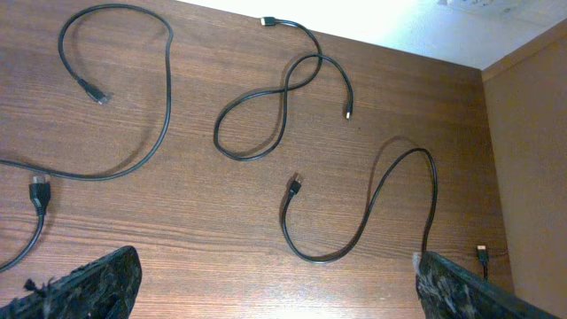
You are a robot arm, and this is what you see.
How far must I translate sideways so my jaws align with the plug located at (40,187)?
Just about 12.5 in left.
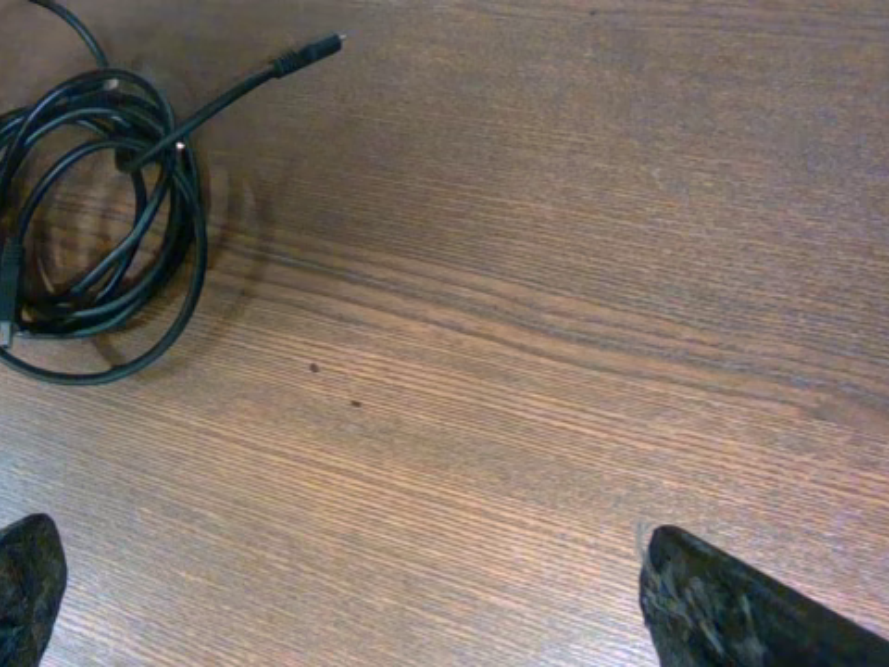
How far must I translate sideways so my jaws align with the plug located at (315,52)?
Just about 0.9 in left.
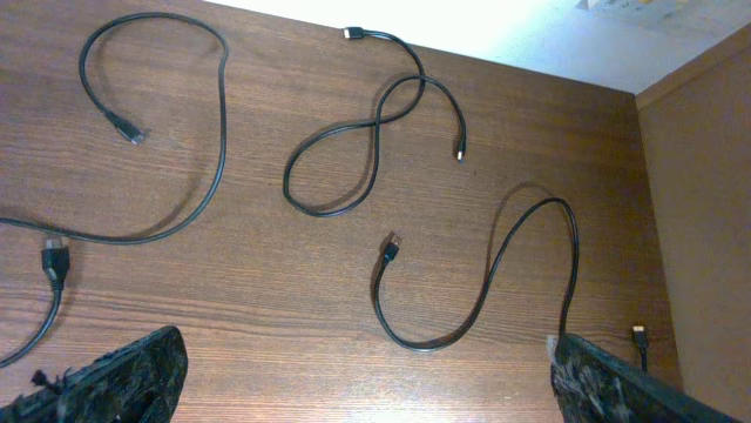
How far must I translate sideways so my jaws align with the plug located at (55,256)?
Just about 12.5 in left.
